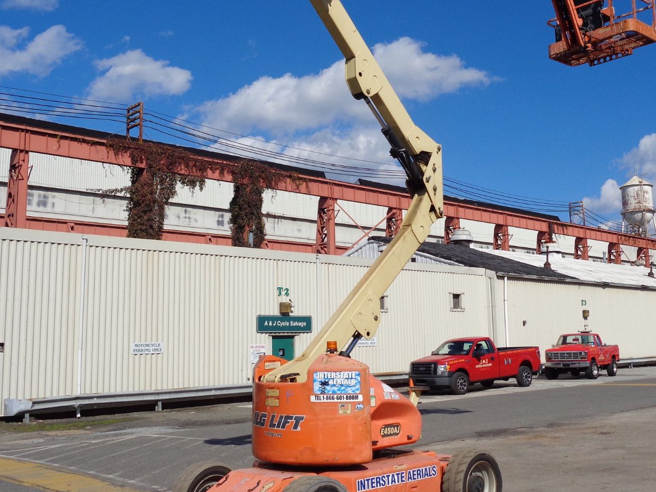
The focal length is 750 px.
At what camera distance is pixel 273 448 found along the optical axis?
7.20 meters

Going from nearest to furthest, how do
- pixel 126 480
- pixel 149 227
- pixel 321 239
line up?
pixel 126 480, pixel 149 227, pixel 321 239

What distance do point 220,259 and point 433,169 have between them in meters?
15.0

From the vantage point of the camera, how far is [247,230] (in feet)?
113

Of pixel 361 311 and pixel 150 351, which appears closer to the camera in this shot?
pixel 361 311

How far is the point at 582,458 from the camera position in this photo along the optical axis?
11531 mm

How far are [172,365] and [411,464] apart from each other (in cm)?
1530

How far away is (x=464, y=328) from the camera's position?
31.6 meters

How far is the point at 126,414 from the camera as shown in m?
20.4

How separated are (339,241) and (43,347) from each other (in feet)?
130

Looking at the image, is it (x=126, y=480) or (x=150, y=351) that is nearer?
(x=126, y=480)

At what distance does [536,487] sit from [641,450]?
12.0ft

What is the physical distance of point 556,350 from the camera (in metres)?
32.7

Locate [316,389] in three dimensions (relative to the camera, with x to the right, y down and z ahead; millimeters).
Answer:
(-95, 1325, 7005)

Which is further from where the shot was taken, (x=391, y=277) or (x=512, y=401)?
(x=512, y=401)

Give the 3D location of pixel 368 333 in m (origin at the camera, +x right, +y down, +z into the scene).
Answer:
(0.44, 0.93, 8.04)

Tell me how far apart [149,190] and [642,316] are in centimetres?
3024

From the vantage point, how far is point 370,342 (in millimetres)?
26882

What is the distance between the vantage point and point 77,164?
46952mm

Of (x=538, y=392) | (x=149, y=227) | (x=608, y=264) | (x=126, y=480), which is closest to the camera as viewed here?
(x=126, y=480)

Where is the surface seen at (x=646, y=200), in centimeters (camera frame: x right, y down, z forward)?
(3246, -463, 7377)

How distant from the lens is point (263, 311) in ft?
79.3

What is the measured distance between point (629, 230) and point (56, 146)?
59713 mm
